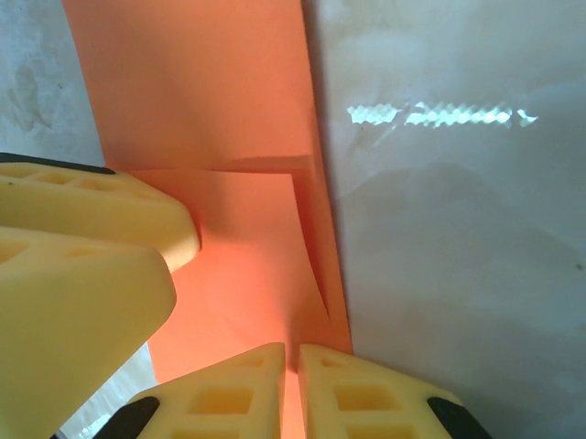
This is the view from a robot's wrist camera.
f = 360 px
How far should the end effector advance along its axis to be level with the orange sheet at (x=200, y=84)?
2.2 centimeters
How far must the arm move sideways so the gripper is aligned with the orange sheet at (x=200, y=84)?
left 2.3 centimeters
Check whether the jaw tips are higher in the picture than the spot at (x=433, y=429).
yes
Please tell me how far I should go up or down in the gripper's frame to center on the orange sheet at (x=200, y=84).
up 6.5 centimeters
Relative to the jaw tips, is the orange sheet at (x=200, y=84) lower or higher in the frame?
higher
